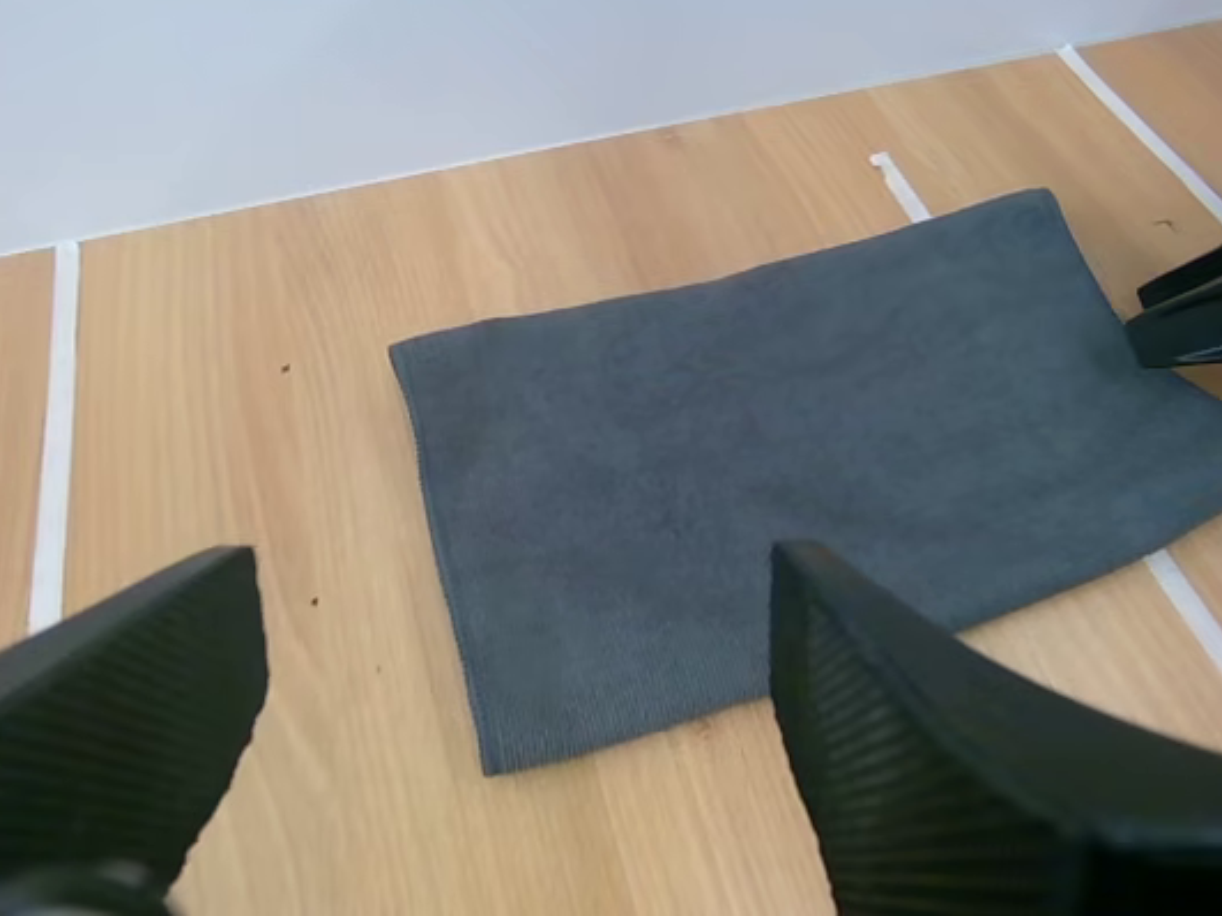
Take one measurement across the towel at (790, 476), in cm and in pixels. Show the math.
Actual span ≈ 34.8 cm
Edge pixels: (437, 561), (1187, 382)
Apparent span = sqrt((1187 - 437)^2 + (561 - 382)^2) = 771 px
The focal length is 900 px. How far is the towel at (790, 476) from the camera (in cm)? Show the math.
Depth = focal length * actual span / apparent span = 900 * 34.8 / 771 = 40.6 cm
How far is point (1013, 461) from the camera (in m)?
0.389
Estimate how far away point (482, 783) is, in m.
0.321
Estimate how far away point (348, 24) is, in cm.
42.3
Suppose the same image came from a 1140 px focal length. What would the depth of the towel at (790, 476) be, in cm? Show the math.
Depth = focal length * actual span / apparent span = 1140 * 34.8 / 771 = 51.5 cm
